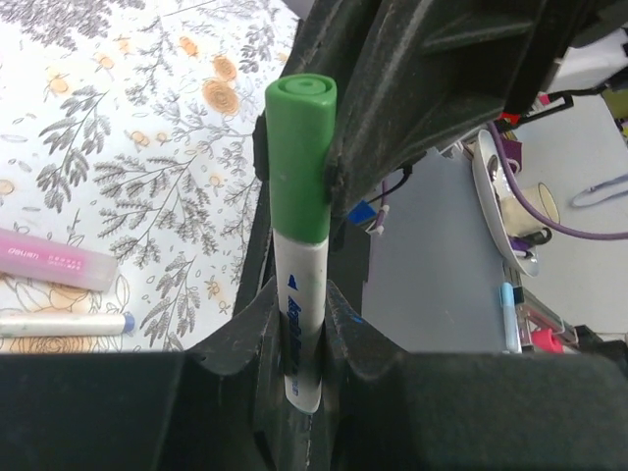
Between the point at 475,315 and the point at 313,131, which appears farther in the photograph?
the point at 475,315

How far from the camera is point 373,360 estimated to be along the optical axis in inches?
2.85

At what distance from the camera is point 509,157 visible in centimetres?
245.8

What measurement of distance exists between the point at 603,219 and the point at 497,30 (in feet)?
8.267

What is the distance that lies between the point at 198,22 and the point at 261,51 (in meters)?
0.080

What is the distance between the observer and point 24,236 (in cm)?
21.3

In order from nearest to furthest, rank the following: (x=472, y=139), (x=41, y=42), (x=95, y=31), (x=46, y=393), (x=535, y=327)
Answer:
(x=46, y=393) < (x=41, y=42) < (x=95, y=31) < (x=535, y=327) < (x=472, y=139)

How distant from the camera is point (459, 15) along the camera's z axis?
0.088 meters

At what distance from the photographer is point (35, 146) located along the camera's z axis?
246mm

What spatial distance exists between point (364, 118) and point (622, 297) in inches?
93.35

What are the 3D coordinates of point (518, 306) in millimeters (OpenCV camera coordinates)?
(370, 118, 666)

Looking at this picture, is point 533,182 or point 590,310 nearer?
point 590,310

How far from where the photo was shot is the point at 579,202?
2.184 m

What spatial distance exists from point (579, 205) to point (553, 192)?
17.7cm

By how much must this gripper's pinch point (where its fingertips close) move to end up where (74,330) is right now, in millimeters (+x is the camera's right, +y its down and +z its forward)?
(-133, 35, 71)

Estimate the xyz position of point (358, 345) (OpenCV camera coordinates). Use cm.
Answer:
(1.1, 2.3, 8.2)

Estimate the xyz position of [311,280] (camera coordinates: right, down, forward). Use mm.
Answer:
(1, 10, 91)

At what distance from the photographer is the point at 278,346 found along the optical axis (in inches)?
3.85

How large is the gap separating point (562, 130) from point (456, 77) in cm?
292.4

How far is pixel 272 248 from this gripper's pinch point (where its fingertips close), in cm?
21.5

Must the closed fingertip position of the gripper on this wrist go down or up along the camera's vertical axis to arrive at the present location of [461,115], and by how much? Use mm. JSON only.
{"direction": "up", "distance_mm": 52}

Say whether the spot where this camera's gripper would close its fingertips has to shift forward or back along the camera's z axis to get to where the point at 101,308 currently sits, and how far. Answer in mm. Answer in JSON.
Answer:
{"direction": "forward", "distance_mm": 90}

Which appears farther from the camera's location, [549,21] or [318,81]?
[549,21]

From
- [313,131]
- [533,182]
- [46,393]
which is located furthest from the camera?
[533,182]

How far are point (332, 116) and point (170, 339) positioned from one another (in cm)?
23.7

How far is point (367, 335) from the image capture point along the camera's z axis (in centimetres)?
8.8

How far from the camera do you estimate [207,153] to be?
33.8cm
